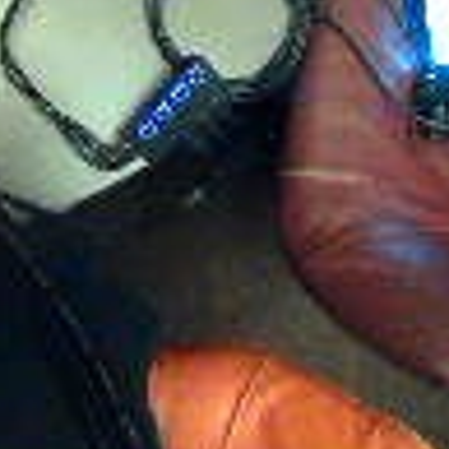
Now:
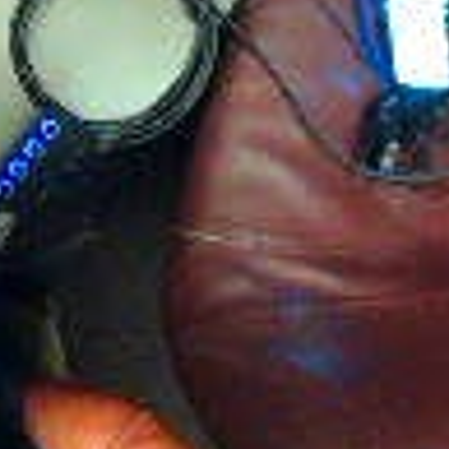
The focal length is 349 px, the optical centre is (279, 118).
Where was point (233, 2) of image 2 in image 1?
out of view
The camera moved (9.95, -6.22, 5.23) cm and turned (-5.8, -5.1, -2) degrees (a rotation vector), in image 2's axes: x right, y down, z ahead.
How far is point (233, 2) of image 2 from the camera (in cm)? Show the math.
Same point in image 1: out of view, so can't triangulate
Depth by eye: about 25.3 cm
